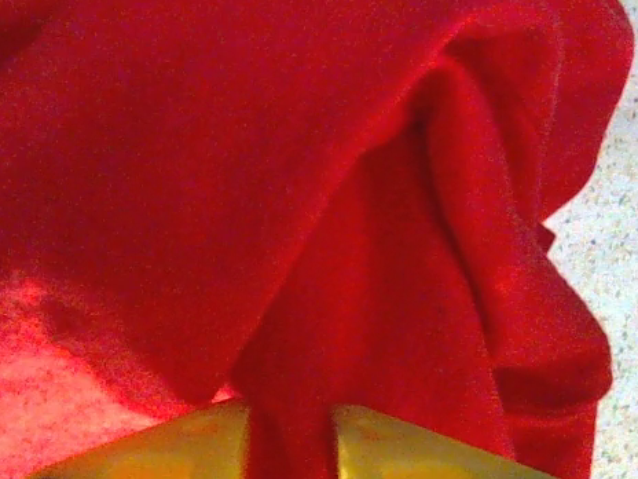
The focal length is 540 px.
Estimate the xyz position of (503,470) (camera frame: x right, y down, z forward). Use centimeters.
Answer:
(2.3, 2.9, 6.8)

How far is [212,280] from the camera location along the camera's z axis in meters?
0.09

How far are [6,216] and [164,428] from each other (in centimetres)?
4.6

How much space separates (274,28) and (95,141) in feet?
0.13

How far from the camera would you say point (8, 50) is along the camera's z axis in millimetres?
105

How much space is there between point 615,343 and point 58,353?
0.715 feet

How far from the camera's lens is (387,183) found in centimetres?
11.6

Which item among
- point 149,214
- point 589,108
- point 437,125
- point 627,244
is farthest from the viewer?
point 627,244

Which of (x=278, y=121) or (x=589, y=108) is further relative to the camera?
(x=589, y=108)

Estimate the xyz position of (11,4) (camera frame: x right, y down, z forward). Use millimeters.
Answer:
(-62, -47, 103)

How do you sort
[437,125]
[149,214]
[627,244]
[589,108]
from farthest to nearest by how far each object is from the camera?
[627,244]
[589,108]
[437,125]
[149,214]

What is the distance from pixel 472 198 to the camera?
11.0 cm

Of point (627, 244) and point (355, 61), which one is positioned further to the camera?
point (627, 244)

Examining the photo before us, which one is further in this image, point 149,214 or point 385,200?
point 385,200

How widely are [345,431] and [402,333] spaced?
3.0cm

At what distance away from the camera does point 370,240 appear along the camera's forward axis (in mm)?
111

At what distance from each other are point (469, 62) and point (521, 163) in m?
0.03

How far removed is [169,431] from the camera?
0.248ft

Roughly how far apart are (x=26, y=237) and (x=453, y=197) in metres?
0.08

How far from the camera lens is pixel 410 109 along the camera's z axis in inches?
4.48

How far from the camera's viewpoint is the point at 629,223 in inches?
8.69

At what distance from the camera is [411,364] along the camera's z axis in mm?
100

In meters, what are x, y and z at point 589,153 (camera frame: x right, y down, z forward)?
(0.079, -0.025, 0.162)
